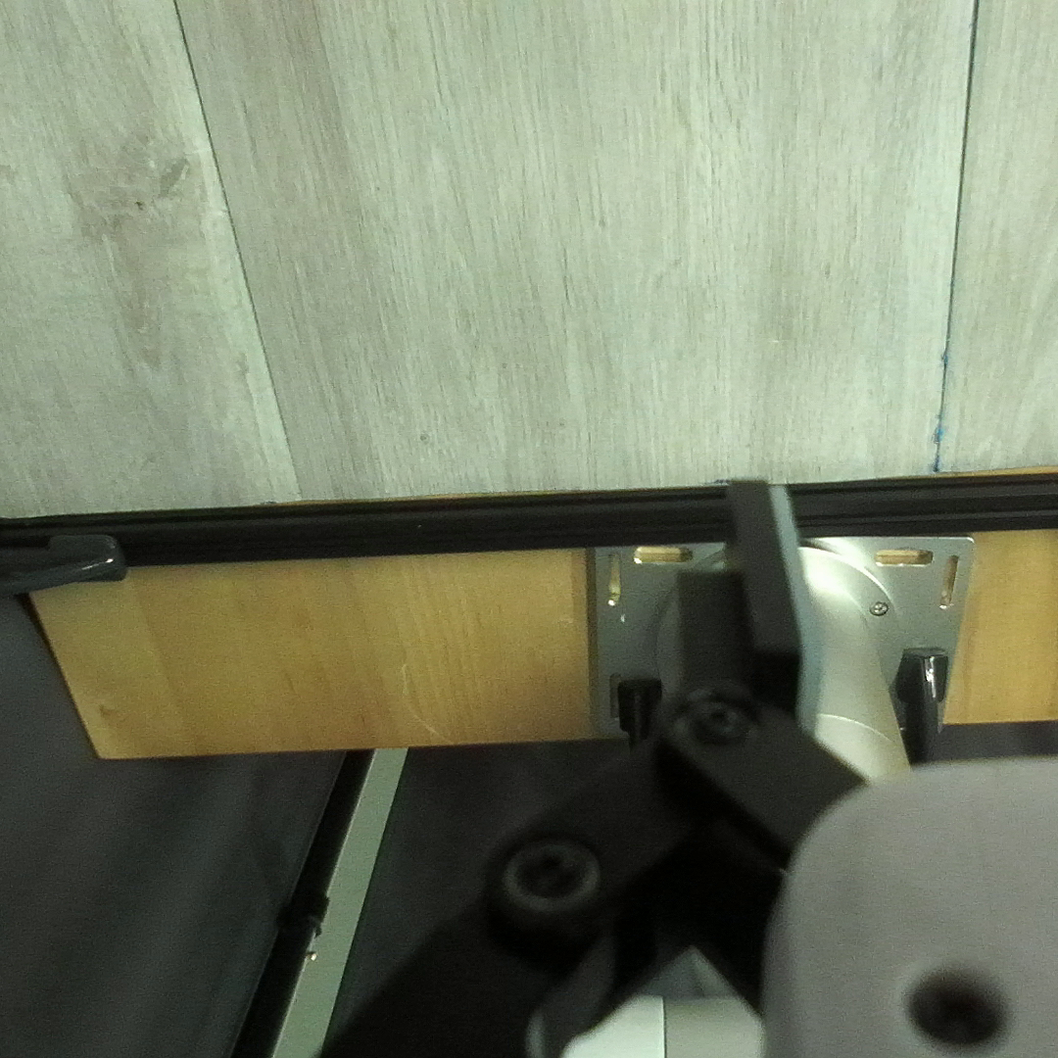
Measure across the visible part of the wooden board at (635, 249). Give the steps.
True size ≈ 30.4 cm
Edge pixels: (242, 249), (951, 249)
Size in the image = 951 - 242 = 709 px
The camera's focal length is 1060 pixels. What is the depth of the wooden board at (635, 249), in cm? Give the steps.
Distance from the camera = focal length × true size / size in the image = 1060 × 30.4 / 709 = 45.4 cm
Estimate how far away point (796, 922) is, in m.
0.07
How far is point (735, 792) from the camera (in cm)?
9.8
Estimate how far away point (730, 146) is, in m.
0.43
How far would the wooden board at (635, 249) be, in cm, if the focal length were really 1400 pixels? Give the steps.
Distance from the camera = focal length × true size / size in the image = 1400 × 30.4 / 709 = 60.0 cm
